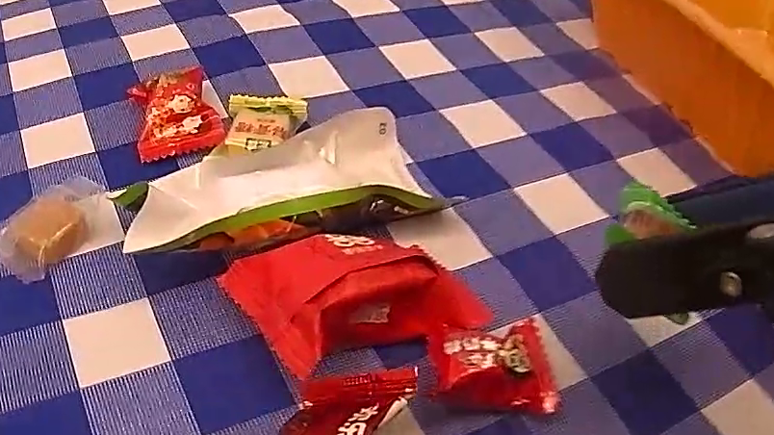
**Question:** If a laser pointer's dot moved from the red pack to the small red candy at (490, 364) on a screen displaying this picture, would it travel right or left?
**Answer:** Right.

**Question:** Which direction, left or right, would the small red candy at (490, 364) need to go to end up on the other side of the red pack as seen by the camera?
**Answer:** Left.

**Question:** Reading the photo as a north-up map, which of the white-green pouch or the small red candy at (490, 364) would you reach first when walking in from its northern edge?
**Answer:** The white-green pouch.

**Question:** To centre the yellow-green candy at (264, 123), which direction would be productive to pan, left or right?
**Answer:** Left.

